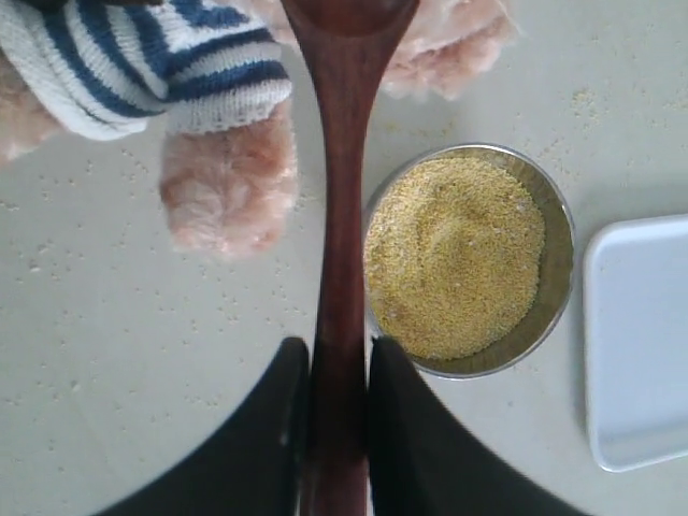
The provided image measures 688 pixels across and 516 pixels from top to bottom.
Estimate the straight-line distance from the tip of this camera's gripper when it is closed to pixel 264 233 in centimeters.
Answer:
7.5

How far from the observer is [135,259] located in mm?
320

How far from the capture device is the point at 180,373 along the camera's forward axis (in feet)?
1.085

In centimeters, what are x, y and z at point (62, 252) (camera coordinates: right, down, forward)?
(-16.1, 1.0, 30.9)

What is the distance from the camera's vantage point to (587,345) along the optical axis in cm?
40.5

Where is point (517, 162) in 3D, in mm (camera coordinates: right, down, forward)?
(104, -43, 316)

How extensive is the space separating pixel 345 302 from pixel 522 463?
0.368 meters

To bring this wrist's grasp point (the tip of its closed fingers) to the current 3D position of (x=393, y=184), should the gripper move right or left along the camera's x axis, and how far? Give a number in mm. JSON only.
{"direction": "right", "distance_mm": 30}

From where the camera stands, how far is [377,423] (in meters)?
0.096

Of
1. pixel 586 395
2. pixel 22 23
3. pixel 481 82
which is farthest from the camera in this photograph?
pixel 586 395

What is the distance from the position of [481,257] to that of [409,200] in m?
0.065

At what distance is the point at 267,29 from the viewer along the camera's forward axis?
19.6 cm

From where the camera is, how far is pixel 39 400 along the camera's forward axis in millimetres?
310

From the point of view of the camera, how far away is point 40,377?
0.310 meters

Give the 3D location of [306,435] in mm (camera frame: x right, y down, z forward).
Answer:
(-6, 36, 97)

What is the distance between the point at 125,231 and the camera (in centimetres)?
31.7

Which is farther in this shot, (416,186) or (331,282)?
(416,186)

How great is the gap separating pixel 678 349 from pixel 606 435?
0.305ft

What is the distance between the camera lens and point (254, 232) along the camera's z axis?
18.0 cm

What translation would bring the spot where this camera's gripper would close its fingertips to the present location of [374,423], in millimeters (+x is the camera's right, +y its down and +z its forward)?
(7, 3, -21)

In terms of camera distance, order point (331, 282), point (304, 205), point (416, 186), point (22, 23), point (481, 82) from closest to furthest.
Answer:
point (331, 282) < point (22, 23) < point (416, 186) < point (304, 205) < point (481, 82)

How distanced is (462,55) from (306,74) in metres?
0.149

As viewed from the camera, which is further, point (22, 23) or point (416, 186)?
point (416, 186)

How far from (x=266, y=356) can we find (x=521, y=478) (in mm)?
290

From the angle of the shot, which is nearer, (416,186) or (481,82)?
(416,186)

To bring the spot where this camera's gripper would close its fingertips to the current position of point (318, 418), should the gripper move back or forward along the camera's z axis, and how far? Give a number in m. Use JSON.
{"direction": "back", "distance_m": 0.023}

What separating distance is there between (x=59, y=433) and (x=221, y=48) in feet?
0.838
